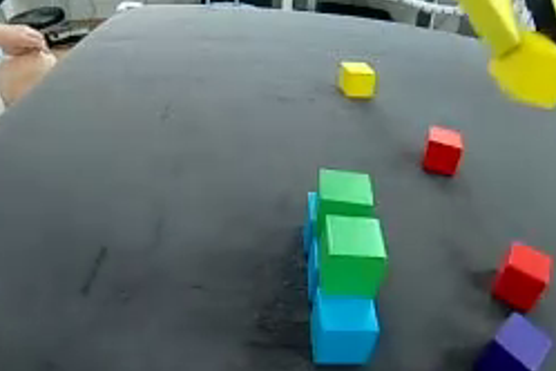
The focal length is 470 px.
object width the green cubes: 3.2 centimeters
